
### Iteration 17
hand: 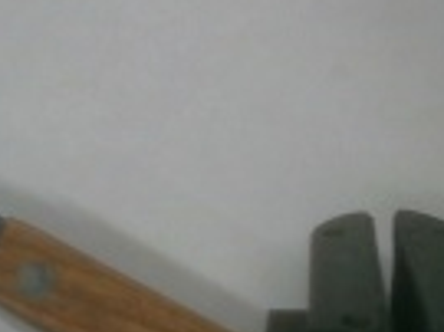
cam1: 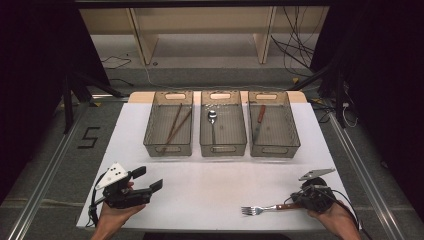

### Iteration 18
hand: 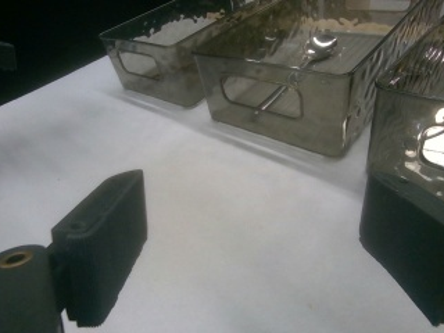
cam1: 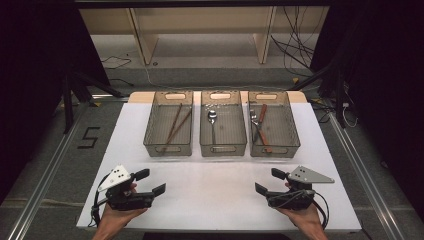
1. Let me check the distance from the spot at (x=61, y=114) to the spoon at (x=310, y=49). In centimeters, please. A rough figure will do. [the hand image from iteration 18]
34 cm.
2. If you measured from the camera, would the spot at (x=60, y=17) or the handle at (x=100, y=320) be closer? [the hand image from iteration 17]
The handle at (x=100, y=320).
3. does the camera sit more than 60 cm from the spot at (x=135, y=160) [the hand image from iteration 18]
No.
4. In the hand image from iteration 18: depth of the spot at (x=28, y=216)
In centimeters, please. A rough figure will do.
28 cm.
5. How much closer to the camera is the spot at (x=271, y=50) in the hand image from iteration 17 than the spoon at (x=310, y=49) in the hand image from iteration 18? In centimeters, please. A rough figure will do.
25 cm.
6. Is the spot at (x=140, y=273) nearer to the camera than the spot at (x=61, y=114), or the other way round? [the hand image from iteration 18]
The spot at (x=140, y=273).
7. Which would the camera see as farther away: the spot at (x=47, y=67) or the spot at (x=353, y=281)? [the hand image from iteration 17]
The spot at (x=47, y=67).
